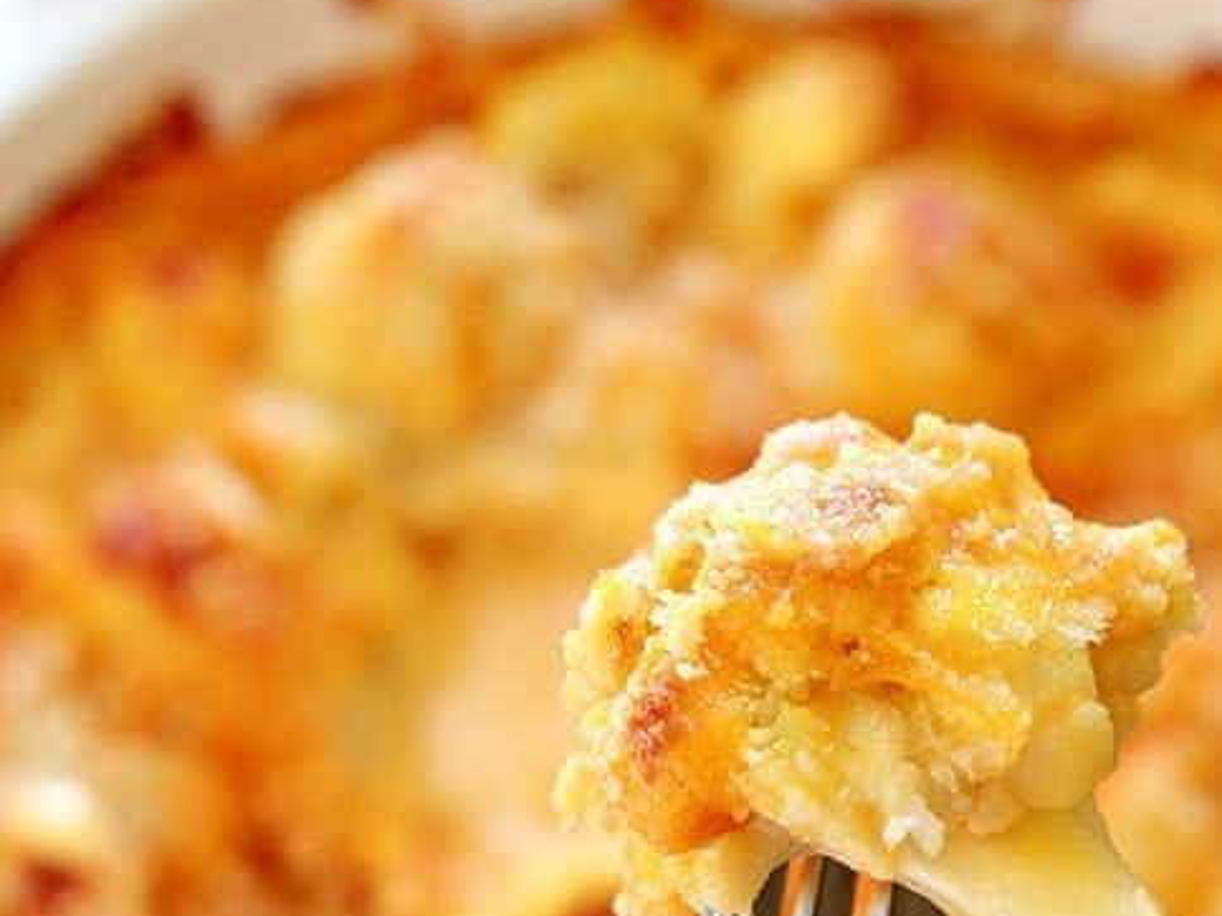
What distance separates the cauliflower piece on fork from the camera, in cm? Answer in JSON.

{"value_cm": 42.5}

The spot at [99, 600] further away than the spot at [1046, 876]? Answer in JSON.

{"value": true}

What's the distance to the spot at [312, 871] from the camera position, in cm? Answer in JSON.

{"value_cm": 59.7}

What depth would a depth sensor at the camera report for the spot at [674, 709], in cm? Answer in JSON.

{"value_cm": 42.1}

How far is it from the cauliflower piece on fork at [881, 689] over to the spot at [674, 709], in cm? Answer in JSON.

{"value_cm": 1.7}

Not the pixel distance, the real one: how far is the spot at [99, 600] from the spot at [312, 871], in cm? Answer in JSON.

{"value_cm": 4.0}

